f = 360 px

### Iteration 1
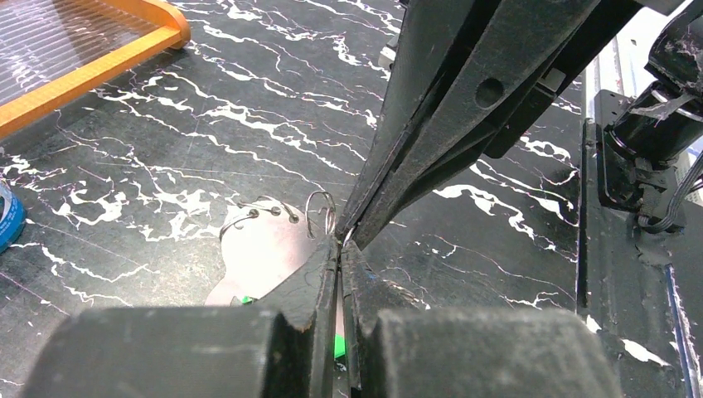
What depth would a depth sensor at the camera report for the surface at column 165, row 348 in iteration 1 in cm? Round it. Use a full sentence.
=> In camera coordinates, the surface at column 165, row 348 in iteration 1 has a depth of 3 cm.

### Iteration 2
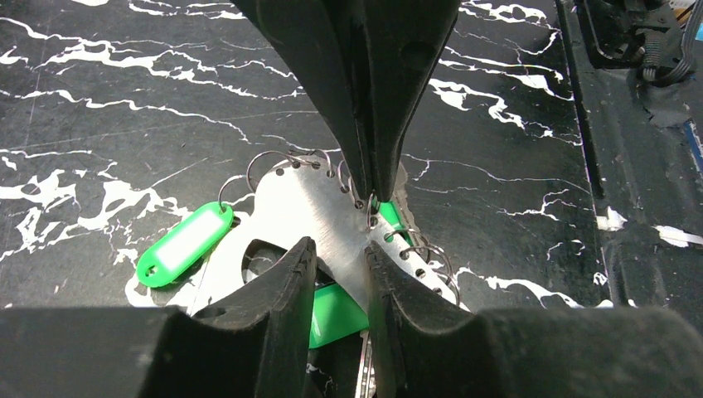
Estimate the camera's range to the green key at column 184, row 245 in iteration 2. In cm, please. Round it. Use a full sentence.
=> The picture puts the green key at column 184, row 245 in iteration 2 at a depth of 16 cm.
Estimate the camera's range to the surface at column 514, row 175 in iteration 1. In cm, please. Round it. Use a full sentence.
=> The distance from the camera to the surface at column 514, row 175 in iteration 1 comes out to 32 cm.

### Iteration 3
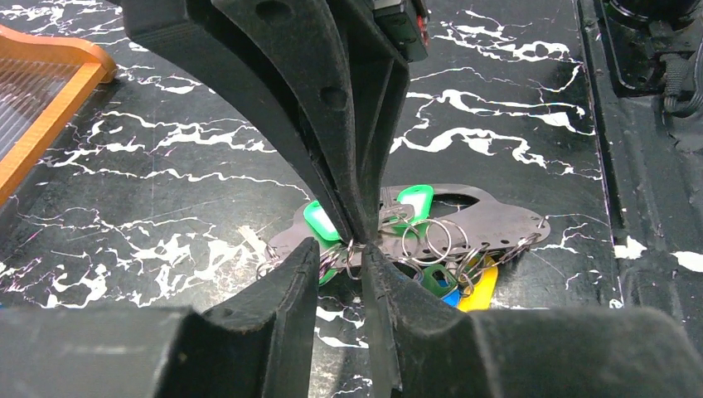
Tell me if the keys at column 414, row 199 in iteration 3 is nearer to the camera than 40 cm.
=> Yes
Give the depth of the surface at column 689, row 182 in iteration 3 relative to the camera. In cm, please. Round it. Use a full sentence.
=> Seen from the camera, the surface at column 689, row 182 in iteration 3 lies at a depth of 23 cm.
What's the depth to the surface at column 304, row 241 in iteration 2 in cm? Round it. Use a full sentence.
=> Looking through the camera, the surface at column 304, row 241 in iteration 2 is about 14 cm away.
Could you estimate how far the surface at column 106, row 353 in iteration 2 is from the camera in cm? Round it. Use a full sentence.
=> The surface at column 106, row 353 in iteration 2 has a depth from the camera of 3 cm.
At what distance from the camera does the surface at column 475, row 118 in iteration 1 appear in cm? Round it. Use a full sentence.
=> The z-distance from the camera to the surface at column 475, row 118 in iteration 1 is 12 cm.
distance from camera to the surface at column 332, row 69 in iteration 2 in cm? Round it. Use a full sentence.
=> Seen from the camera, the surface at column 332, row 69 in iteration 2 lies at a depth of 9 cm.
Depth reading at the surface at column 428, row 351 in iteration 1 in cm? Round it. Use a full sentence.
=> The camera is separated from the surface at column 428, row 351 in iteration 1 by 3 cm.
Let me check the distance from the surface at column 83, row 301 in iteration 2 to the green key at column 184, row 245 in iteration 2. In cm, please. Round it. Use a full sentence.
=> The segment joining the surface at column 83, row 301 in iteration 2 and the green key at column 184, row 245 in iteration 2 has a length of 5 cm.
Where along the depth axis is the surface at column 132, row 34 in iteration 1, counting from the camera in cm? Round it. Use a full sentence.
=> Measured from the camera, the surface at column 132, row 34 in iteration 1 is 36 cm away.
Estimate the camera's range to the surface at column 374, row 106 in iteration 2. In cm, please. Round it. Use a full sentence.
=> The range from the camera to the surface at column 374, row 106 in iteration 2 is 10 cm.
